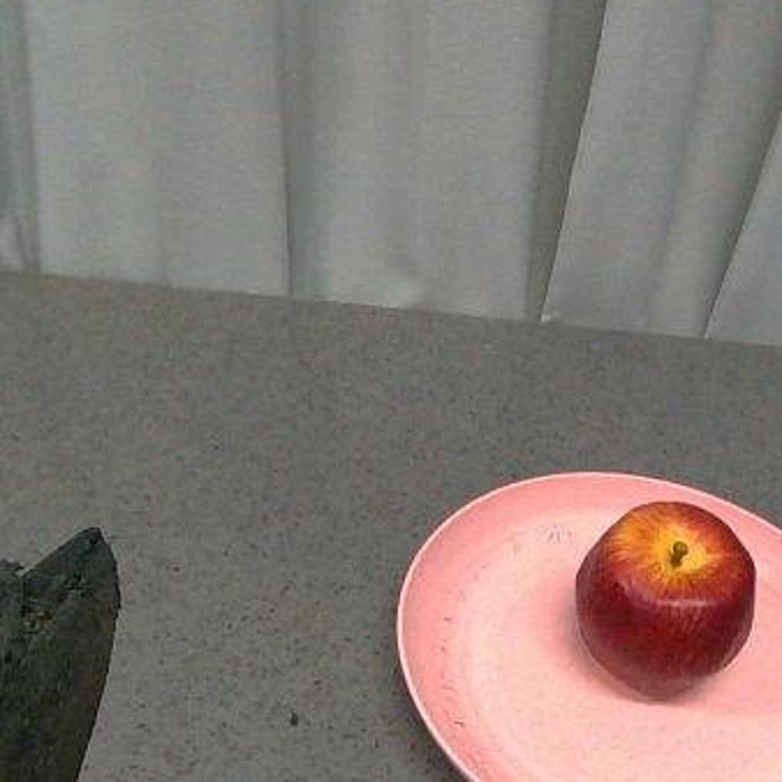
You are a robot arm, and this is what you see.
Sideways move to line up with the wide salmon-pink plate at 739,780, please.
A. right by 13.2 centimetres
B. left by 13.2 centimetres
A.
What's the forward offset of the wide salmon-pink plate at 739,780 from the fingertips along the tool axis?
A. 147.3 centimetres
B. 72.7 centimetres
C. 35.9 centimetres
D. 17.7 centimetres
D.
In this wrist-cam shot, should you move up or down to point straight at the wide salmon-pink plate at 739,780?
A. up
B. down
B.
